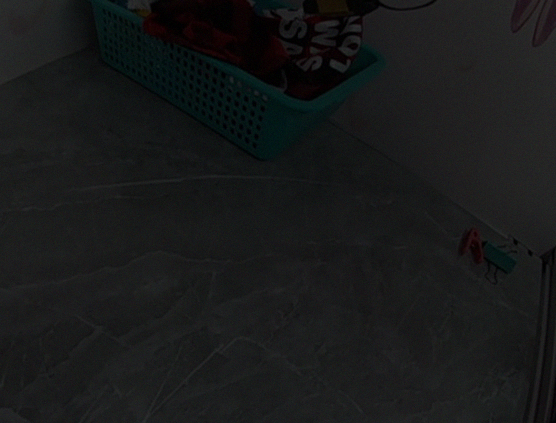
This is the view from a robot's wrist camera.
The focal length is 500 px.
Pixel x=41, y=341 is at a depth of 323 mm.
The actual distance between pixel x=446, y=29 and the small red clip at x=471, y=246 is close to 293 mm.
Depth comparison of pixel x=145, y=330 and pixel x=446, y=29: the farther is pixel x=446, y=29.
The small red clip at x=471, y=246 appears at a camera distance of 569 mm.
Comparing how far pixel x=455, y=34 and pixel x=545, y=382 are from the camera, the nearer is pixel x=545, y=382.
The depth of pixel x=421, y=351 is 432 mm.
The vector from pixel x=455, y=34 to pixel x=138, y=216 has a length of 480 mm.
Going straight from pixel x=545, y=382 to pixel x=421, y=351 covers 169 mm.
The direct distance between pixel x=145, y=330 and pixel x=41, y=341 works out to 81 mm.
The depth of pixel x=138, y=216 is 442 mm.
